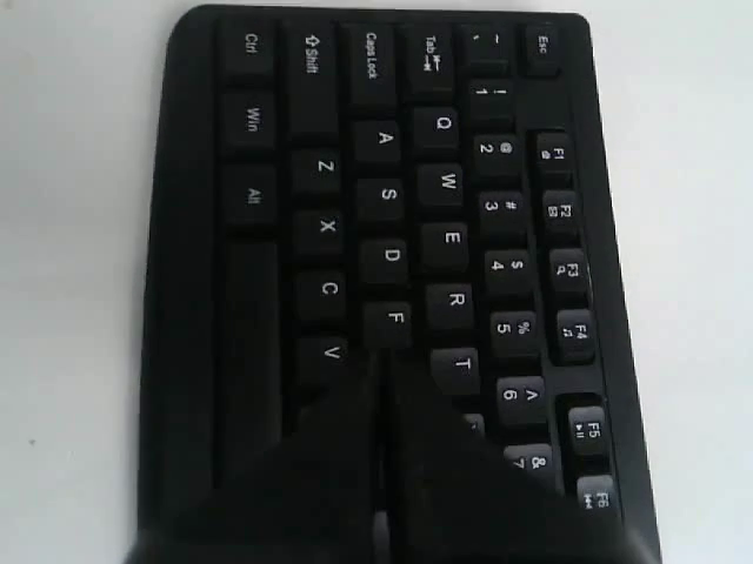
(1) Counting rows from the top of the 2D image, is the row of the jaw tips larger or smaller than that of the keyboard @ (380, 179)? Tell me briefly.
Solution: The row number is larger for the jaw tips.
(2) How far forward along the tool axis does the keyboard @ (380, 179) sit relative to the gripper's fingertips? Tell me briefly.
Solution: Around 7.3 cm forward.
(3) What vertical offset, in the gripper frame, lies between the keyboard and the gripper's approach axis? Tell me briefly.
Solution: Estimate: 3.5 cm up.
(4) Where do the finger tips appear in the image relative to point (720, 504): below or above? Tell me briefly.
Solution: In the image, the finger tips are above point (720, 504).
